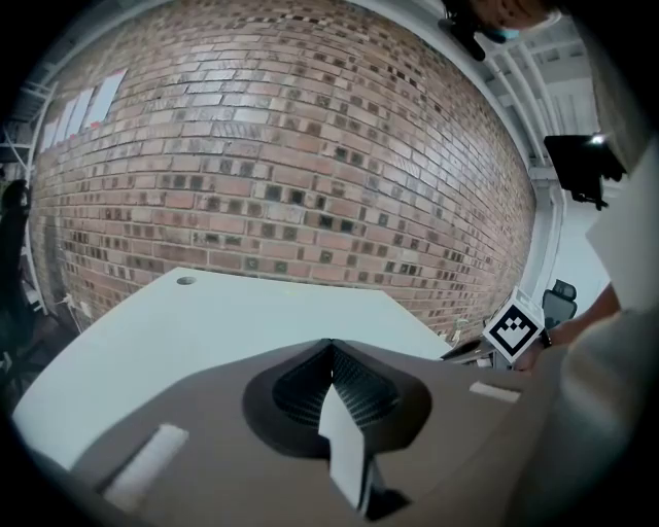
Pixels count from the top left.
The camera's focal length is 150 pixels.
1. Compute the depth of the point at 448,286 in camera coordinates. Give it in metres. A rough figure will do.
approx. 0.80 metres
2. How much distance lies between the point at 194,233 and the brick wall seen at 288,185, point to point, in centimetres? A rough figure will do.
approx. 35 centimetres
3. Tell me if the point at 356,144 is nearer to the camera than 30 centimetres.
no
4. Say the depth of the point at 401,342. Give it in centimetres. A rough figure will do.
approx. 33 centimetres
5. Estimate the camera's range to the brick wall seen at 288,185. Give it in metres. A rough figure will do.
approx. 0.46 metres
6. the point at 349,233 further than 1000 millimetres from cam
no
